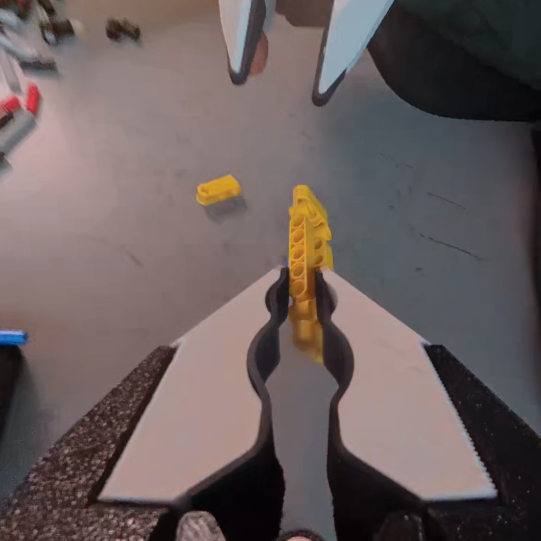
In this image, the depth of the spot at (167, 214) is roughly twenty centimetres.
From the look of it, the spot at (167, 193) is twenty-one centimetres from the camera.
In camera coordinates, the spot at (296, 426) has a depth of seventeen centimetres.
